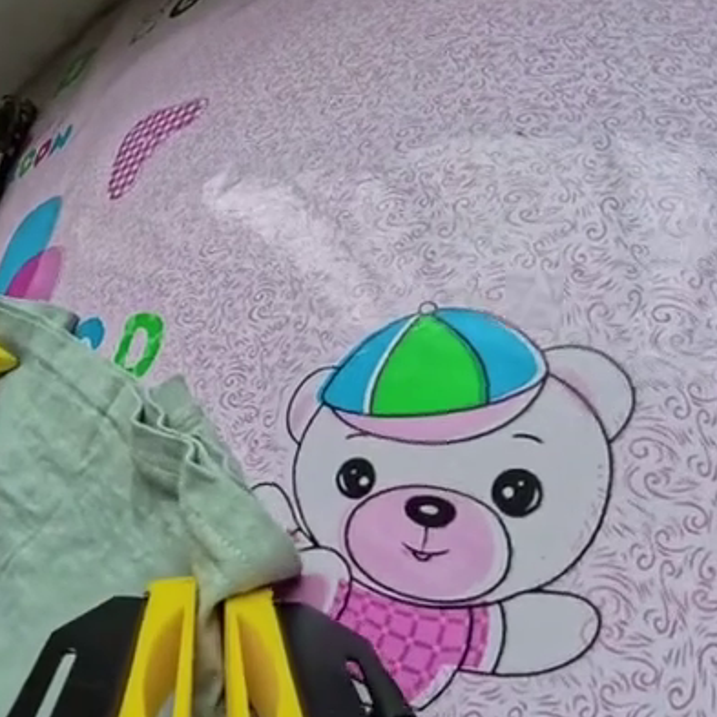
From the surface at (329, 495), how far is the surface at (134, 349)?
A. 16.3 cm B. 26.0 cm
A

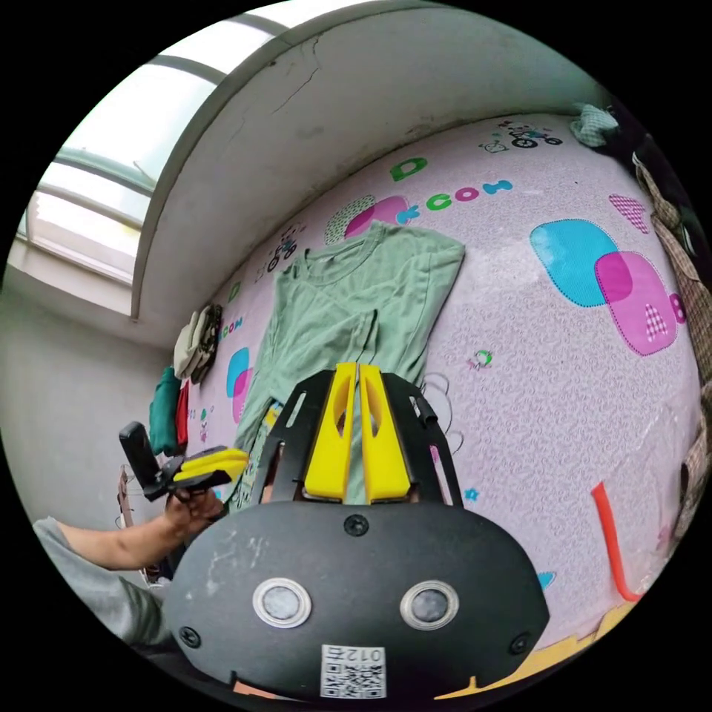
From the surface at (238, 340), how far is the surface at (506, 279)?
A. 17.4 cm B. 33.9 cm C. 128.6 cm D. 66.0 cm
D

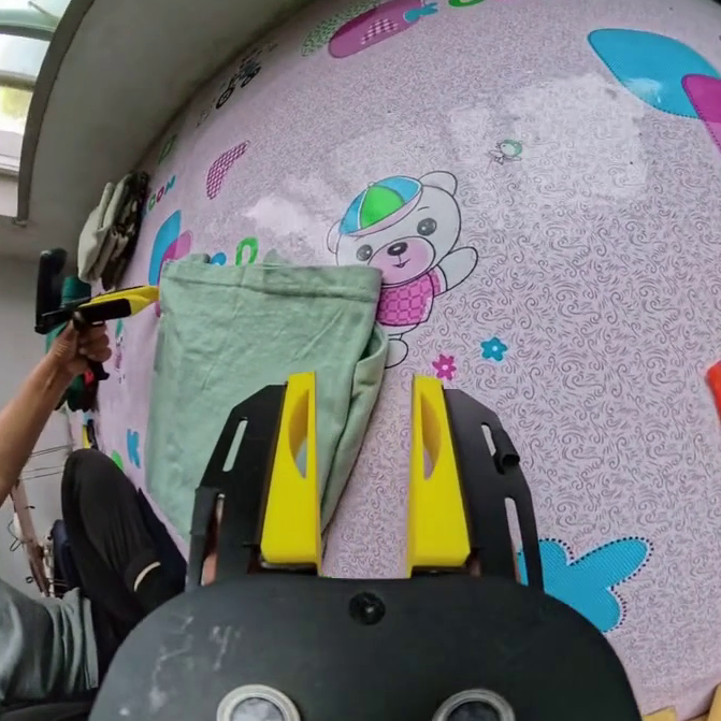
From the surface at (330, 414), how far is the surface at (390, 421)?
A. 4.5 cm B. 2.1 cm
A

